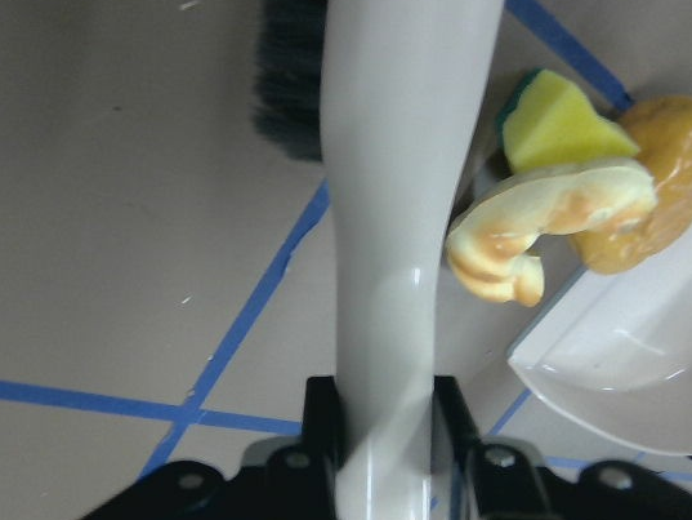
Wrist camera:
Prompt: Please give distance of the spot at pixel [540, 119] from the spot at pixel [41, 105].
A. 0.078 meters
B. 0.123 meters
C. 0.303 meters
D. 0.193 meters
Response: D. 0.193 meters

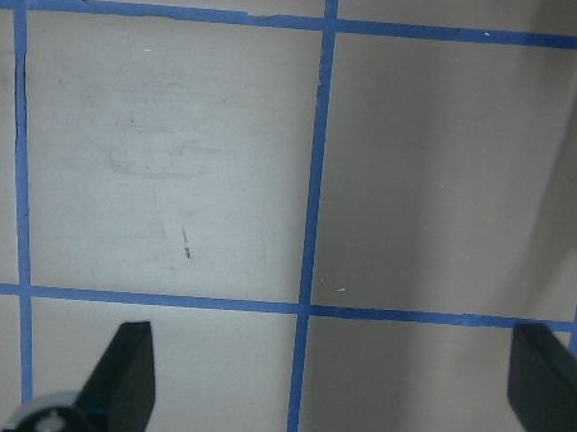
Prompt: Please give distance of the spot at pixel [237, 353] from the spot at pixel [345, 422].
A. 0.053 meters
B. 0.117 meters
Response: B. 0.117 meters

